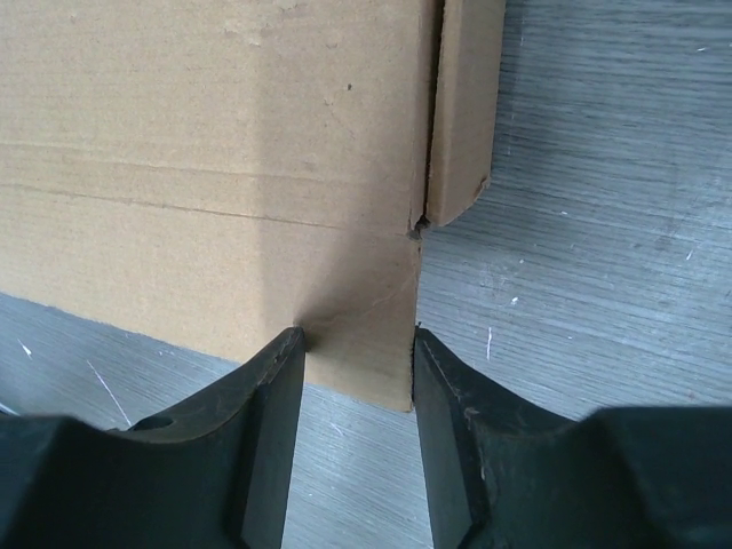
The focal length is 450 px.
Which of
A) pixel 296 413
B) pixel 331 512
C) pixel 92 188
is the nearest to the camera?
pixel 296 413

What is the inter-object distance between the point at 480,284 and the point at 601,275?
4.6 centimetres

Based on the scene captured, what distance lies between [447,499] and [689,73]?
0.143 metres

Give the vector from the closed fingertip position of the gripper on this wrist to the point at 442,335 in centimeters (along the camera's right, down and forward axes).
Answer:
(4.0, 0.8, 6.0)

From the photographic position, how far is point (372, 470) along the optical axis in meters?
0.265

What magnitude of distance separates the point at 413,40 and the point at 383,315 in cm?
7.2

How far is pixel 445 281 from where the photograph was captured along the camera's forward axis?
7.81 inches

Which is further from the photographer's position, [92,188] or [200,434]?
[92,188]

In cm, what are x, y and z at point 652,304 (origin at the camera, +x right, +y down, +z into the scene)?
(10.8, 0.9, 16.4)

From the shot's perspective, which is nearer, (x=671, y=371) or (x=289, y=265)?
(x=289, y=265)

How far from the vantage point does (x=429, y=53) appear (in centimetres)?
10.6

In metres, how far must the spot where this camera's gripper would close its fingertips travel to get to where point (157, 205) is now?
0.080

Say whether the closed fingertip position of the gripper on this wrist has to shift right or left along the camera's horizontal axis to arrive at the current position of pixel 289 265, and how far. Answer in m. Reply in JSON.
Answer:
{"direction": "left", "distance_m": 0.019}

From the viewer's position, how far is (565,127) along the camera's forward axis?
156 mm

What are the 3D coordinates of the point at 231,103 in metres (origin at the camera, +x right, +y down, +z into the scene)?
(-0.037, -0.051, 0.128)

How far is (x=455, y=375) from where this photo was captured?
0.099 metres

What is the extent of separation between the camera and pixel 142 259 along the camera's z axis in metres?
0.165

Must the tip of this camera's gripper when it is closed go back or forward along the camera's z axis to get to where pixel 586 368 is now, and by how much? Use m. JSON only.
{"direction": "forward", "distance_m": 0.035}

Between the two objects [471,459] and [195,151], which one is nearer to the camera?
[471,459]

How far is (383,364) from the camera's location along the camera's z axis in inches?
5.48

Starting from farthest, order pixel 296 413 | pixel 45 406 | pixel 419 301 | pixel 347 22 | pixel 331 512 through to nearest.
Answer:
pixel 45 406 → pixel 331 512 → pixel 419 301 → pixel 296 413 → pixel 347 22

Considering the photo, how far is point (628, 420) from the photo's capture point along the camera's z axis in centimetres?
3.4

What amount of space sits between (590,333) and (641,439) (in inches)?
6.37

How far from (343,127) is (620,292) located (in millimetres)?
122

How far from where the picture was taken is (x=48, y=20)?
15.3 centimetres

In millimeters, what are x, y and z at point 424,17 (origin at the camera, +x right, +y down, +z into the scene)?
(15, -60, 102)

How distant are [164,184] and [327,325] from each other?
7.2 cm
